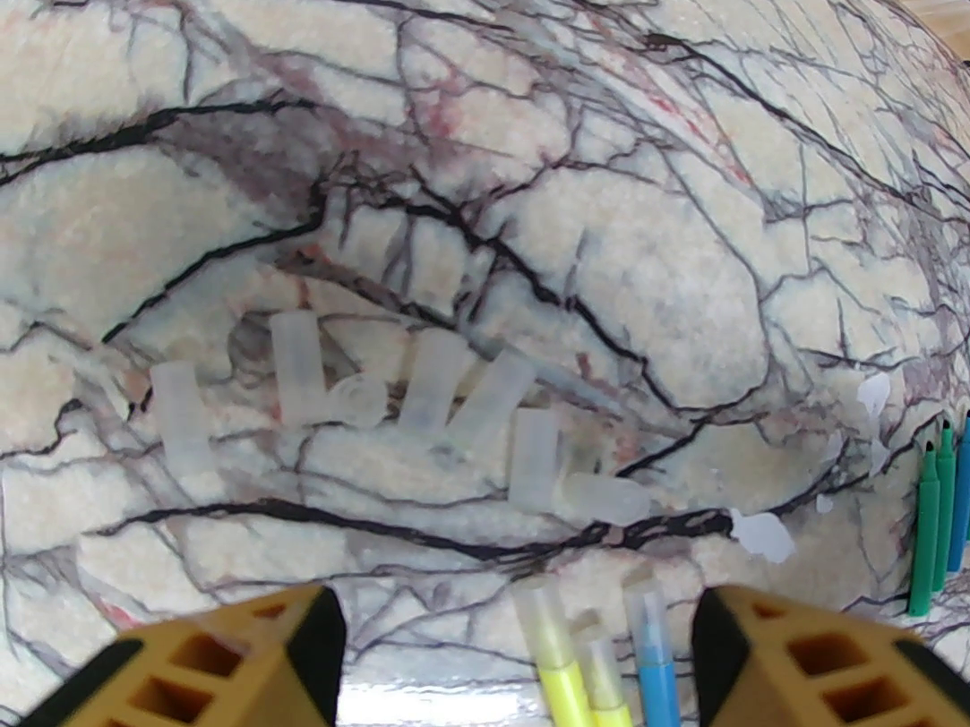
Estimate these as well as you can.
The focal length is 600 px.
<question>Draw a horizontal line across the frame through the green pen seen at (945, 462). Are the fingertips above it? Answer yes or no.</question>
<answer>No.</answer>
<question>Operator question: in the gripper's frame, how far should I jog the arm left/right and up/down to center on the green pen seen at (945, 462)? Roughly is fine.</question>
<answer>Right by 0.29 m, down by 0.14 m.</answer>
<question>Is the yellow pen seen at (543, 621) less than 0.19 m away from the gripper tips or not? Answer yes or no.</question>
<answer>Yes.</answer>
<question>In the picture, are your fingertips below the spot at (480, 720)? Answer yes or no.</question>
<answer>No.</answer>
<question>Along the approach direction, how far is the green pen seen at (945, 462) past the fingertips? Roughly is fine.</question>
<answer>0.16 m.</answer>
